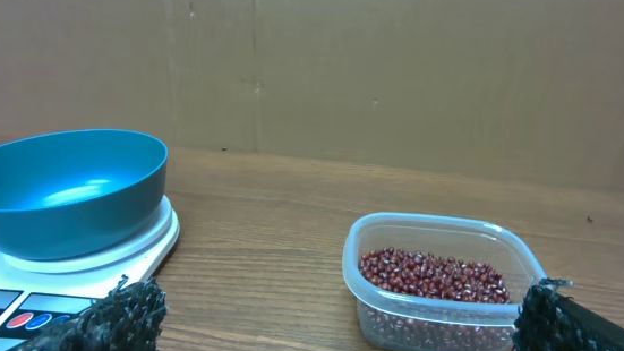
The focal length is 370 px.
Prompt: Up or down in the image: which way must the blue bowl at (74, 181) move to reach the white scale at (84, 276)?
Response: down

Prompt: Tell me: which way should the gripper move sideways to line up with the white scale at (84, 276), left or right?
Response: left

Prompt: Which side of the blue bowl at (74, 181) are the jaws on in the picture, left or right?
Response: right

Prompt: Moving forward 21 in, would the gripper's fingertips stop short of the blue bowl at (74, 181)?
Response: nope

